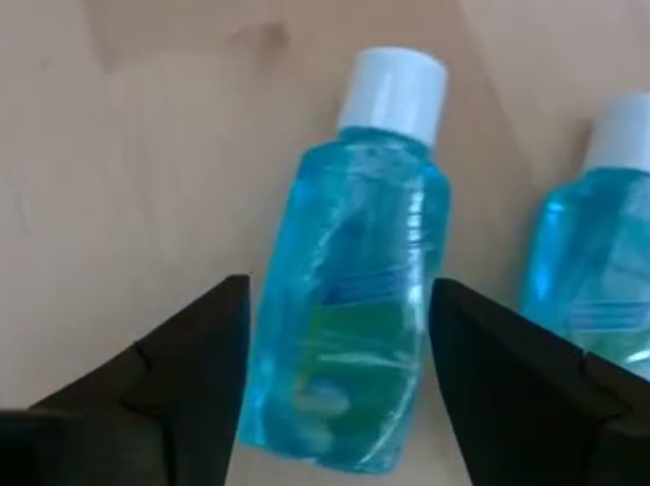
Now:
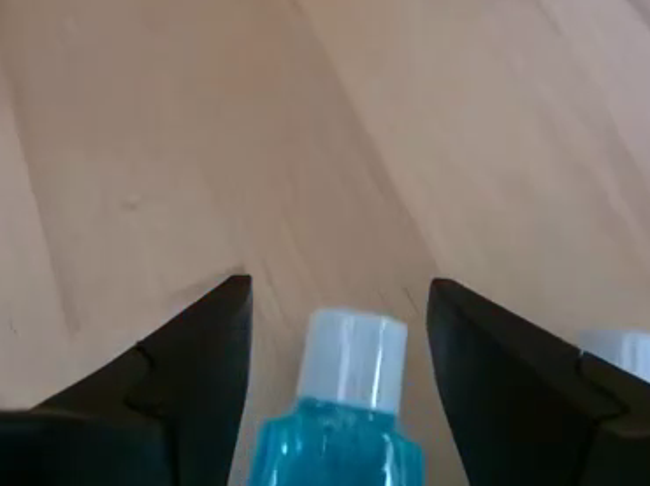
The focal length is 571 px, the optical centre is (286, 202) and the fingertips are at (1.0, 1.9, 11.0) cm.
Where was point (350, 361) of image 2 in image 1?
[397, 92]
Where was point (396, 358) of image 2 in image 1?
[434, 94]
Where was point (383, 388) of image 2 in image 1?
[420, 119]
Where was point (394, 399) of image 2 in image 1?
[430, 130]
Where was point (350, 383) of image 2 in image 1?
[389, 112]
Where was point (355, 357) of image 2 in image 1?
[402, 88]
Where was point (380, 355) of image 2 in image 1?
[419, 90]
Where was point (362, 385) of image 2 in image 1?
[401, 114]
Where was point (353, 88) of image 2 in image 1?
out of view
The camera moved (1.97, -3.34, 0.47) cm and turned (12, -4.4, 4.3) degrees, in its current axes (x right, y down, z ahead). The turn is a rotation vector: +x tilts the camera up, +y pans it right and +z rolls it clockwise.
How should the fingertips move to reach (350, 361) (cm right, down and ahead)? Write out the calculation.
Same point in image 1: (397, 92)
Lens distortion: small
With the camera's turn undone = (397, 92) rotated by (-12, 4.4, -4.3) degrees = (437, 202)
Shift in y = 202 − 361 = -159 px
Pixels from centre = 202 − 202 = 0 px
Depth = (focal length × move down − pixels from centre × move ahead) / shift = (571 × (-3.34) − 0 × 0.47) / (-159) = (-1907.14 − 0) / (-159) = -1907.14 / (-159) = 12.0 cm
Right of the camera = (x − centre x) × depth / focal length = (350 − 286) × 12.0 / 571 = 1.3 cm
Down from the camera = (y − centre y) × depth / focal length = (361 − 202) × 12.0 / 571 = 3.3 cm
From the fingertips = (right, down, depth) − fingertips = (1.3, 3.3, 12.0) − (1.0, 1.9, 11.0) = (0.3, 1.4, 1.0) cm
Between the fingers? maybe
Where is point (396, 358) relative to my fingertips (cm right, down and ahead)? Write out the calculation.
Same point in image 1: (434, 94)
Lens distortion: small
With the camera's turn undone = (434, 94) rotated by (-12, 4.4, -4.3) degrees = (474, 201)
Shift in y = 201 − 358 = -157 px
Pixels from centre = 201 − 202 = -1 px
Depth = (focal length × move down − pixels from centre × move ahead) / shift = (571 × (-3.34) − (-1) × 0.47) / (-157) = (-1907.14 − (-0.47)) / (-157) = -1906.67 / (-157) = 12.1 cm
Right of the camera = (x − centre x) × depth / focal length = (396 − 286) × 12.1 / 571 = 2.3 cm
Down from the camera = (y − centre y) × depth / focal length = (358 − 202) × 12.1 / 571 = 3.3 cm
From the fingertips = (right, down, depth) − fingertips = (2.3, 3.3, 12.1) − (1.0, 1.9, 11.0) = (1.3, 1.4, 1.1) cm
Between the fingers? no
